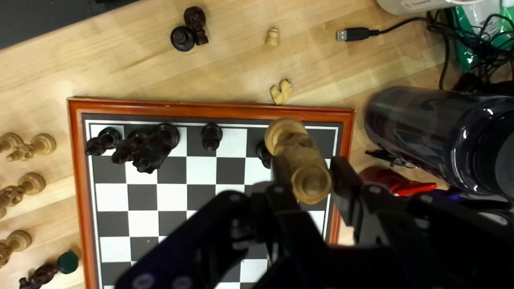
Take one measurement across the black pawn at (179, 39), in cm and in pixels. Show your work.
True size ≈ 2.8 cm
Edge pixels: (171, 42), (193, 36)
Size in the image = √((193 − 171)² + (42 − 36)²) = 23 px
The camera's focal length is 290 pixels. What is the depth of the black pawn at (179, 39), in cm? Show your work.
Depth = focal length × true size / size in the image = 290 × 2.8 / 23 = 35.3 cm
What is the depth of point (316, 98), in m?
0.41
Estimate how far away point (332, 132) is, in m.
0.41
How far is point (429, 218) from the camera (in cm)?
11.3
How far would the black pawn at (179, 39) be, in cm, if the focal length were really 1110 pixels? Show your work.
Depth = focal length × true size / size in the image = 1110 × 2.8 / 23 = 135.1 cm
